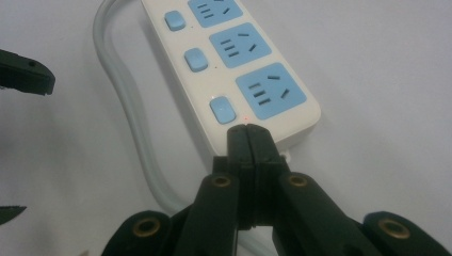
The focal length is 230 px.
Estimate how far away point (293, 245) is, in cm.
6.0
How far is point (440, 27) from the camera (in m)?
0.210
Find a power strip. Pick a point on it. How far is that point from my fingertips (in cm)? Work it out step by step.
Where the fingertips would meet: at (243, 141), depth ≈ 11.2 cm
Power strip: at (235, 68), depth ≈ 15.3 cm
Forward = object depth - fingertip depth = 15.3 - 11.2 = 4.1 cm
Right of the fingertips ≈ -0.3 cm
Down from the fingertips ≈ -4.5 cm
Total distance = √(forward² + right² + down²) = √(4.1² + (-0.3)² + (-4.5)²) = 6.1 cm
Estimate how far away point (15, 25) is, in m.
0.210
